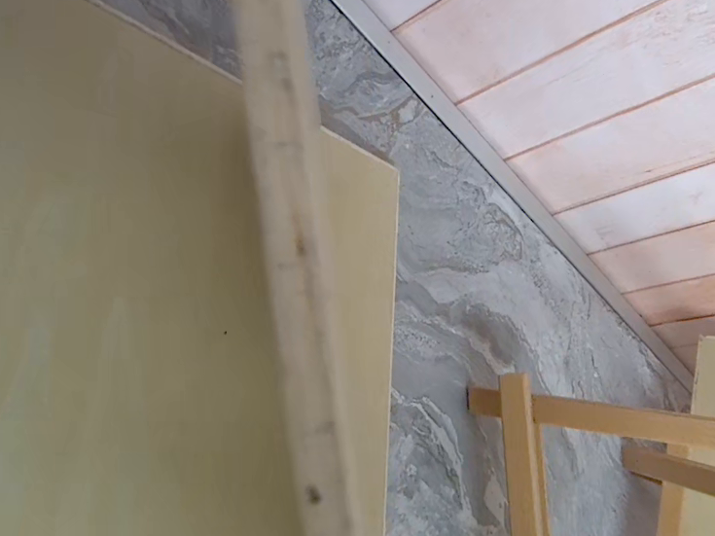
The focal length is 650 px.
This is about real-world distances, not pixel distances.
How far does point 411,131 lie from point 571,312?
215 millimetres

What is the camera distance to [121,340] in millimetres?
276

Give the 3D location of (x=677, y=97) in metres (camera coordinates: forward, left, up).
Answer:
(0.438, -0.232, 0.115)

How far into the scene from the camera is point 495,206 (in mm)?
516

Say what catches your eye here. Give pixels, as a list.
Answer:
- raised panel (283,178)

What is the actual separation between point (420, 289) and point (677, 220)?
25.7 cm

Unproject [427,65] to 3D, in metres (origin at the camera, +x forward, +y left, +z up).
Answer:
(0.511, -0.058, 0.148)

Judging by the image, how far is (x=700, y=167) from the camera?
482mm

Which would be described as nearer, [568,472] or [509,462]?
[509,462]

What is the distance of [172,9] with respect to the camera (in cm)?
38.3

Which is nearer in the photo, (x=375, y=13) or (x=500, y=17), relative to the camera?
(x=500, y=17)

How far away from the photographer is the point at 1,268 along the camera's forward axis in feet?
0.831

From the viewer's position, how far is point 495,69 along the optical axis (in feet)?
1.602

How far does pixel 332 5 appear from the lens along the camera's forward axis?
44.6cm

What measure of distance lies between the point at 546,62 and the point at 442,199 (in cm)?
12.1

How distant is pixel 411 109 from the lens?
1.560 ft

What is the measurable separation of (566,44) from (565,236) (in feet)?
0.597

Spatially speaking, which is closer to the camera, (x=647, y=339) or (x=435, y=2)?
(x=435, y=2)
